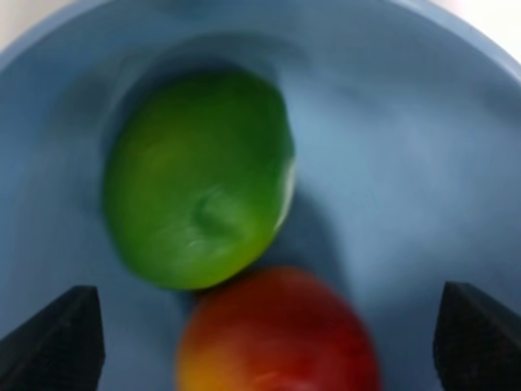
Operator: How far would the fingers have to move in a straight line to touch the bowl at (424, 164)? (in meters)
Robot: approx 0.099 m
